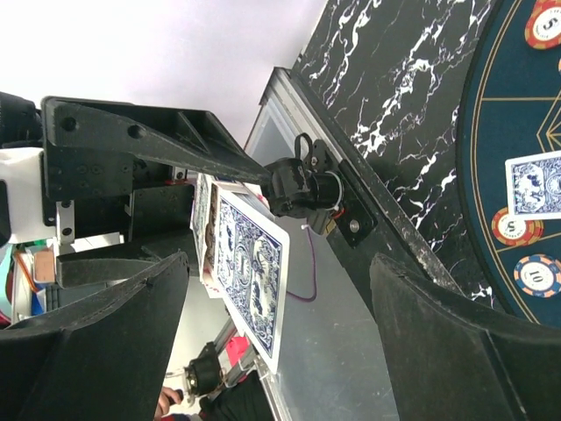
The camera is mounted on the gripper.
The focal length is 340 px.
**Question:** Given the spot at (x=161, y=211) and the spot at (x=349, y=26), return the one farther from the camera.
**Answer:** The spot at (x=349, y=26)

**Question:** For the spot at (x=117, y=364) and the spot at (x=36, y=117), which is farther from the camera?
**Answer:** The spot at (x=36, y=117)

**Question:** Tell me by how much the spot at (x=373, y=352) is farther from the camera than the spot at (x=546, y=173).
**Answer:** Roughly 214 millimeters

